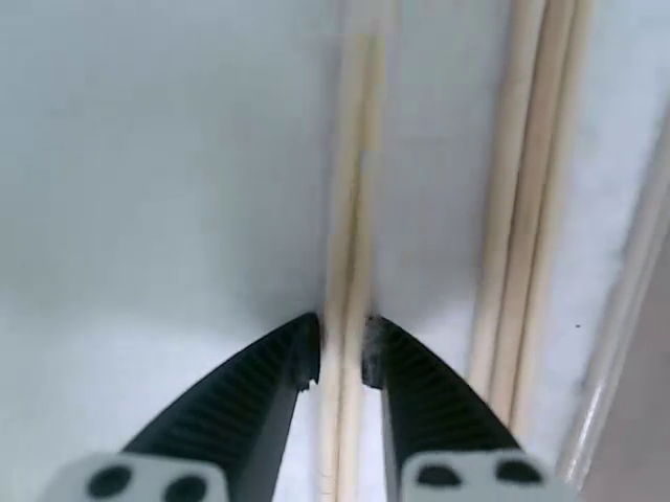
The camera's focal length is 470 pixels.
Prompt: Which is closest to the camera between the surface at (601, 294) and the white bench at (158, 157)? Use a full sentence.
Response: Looking at the surface at (601, 294) and the white bench at (158, 157), what sits nearer the lens is the white bench at (158, 157).

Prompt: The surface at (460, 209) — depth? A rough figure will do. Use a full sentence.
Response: The camera depth at the surface at (460, 209) is 14 cm.

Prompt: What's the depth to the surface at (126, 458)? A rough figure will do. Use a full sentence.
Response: The surface at (126, 458) is at a depth of 8 cm.

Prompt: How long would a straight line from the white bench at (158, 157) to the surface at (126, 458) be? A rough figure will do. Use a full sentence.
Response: The real-world distance between the white bench at (158, 157) and the surface at (126, 458) is approximately 8 cm.

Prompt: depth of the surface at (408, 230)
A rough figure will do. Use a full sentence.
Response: The distance from the camera to the surface at (408, 230) is 14 cm.

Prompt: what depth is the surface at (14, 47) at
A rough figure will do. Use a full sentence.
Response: The range from the camera to the surface at (14, 47) is 12 cm.

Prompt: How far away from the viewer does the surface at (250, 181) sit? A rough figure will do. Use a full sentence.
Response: The image puts the surface at (250, 181) at a depth of 13 cm.

